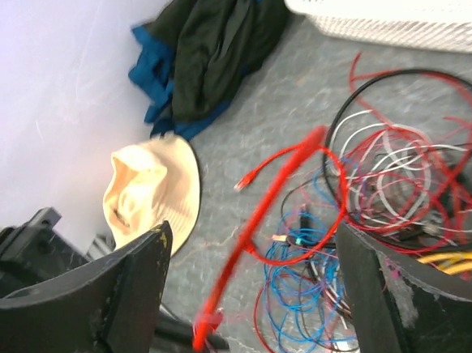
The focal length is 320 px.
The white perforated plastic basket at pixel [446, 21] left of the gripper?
No.

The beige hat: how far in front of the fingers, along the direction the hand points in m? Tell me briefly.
Close to 0.267 metres.

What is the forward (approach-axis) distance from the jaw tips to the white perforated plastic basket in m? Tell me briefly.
0.265 metres.

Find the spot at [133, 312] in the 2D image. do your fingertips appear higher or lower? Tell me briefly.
In the 2D image, the fingertips appear higher than the spot at [133, 312].

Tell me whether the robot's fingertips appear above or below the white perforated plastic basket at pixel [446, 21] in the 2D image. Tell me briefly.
In the 2D image, the robot's fingertips are below the white perforated plastic basket at pixel [446, 21].

